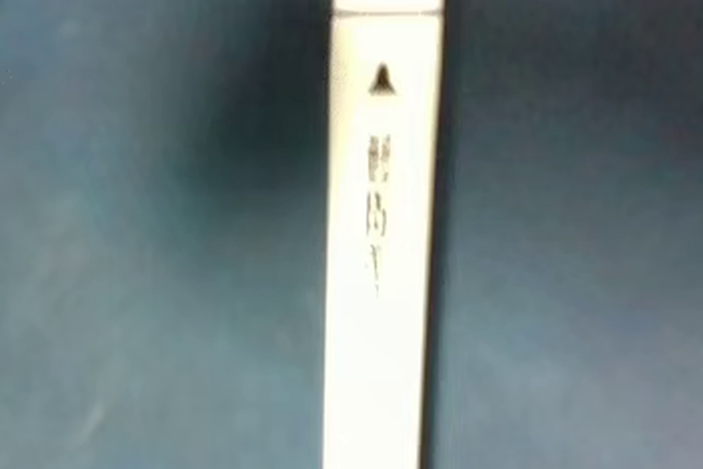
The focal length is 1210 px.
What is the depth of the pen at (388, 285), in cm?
17.5
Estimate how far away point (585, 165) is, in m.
0.17
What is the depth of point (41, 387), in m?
0.21
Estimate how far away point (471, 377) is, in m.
0.18
